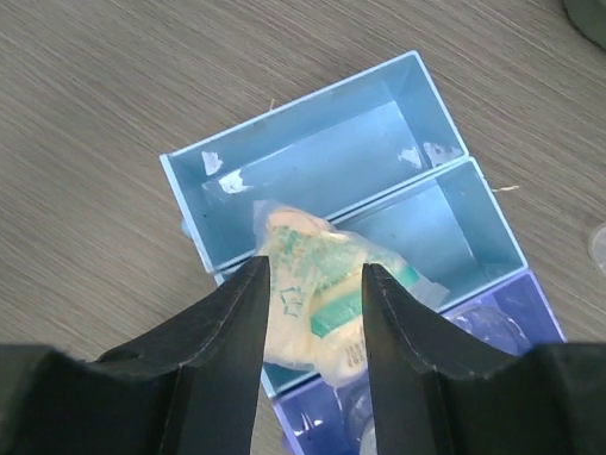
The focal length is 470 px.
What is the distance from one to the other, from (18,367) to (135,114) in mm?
343

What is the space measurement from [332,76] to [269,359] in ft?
0.71

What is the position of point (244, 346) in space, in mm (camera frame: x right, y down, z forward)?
(-13, 27, 106)

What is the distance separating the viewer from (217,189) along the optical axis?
1.114 feet

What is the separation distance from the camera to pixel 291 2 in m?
0.36

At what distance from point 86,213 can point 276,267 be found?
0.17m

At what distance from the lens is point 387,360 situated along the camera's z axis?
90mm

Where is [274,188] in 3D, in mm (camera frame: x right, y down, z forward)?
(-21, -28, 340)

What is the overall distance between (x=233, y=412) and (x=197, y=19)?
33.4cm

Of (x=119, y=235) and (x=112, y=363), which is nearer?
(x=112, y=363)

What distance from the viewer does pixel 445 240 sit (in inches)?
13.21

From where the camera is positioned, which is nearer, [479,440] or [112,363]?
[479,440]

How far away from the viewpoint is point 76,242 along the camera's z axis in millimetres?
339

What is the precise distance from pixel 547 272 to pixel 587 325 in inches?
1.92

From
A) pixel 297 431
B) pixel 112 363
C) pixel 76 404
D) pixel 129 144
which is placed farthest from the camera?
pixel 129 144

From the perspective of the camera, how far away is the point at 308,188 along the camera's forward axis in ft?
1.11

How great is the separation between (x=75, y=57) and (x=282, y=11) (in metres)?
0.16

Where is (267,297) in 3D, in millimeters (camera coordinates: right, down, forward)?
(-11, 22, 147)

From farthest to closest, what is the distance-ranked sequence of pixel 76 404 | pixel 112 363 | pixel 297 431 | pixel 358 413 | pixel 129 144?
pixel 129 144 > pixel 358 413 > pixel 297 431 > pixel 112 363 > pixel 76 404

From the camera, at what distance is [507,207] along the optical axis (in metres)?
0.34

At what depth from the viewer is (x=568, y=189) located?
345mm

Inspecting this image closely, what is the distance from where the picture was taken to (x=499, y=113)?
0.35 metres
